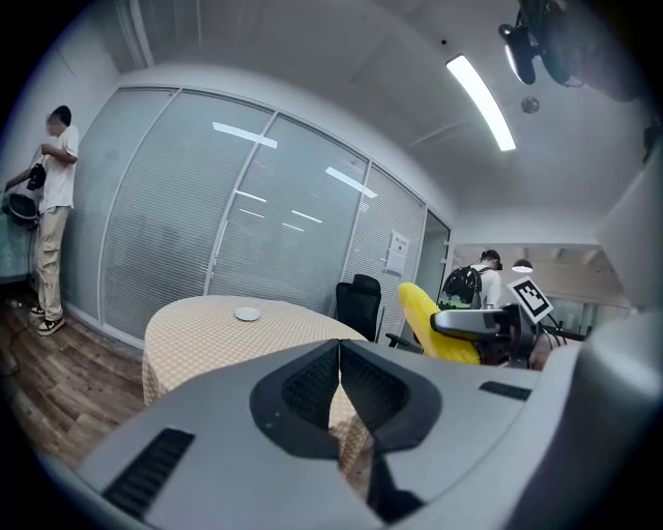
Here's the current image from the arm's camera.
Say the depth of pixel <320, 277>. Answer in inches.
about 53.7 in
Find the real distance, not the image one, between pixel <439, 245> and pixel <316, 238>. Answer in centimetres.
about 219.2 cm
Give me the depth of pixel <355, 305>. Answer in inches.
about 53.2 in
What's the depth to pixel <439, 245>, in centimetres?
about 233.8 cm
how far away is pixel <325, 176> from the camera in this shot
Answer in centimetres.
about 131.9 cm
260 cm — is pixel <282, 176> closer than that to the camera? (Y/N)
Y
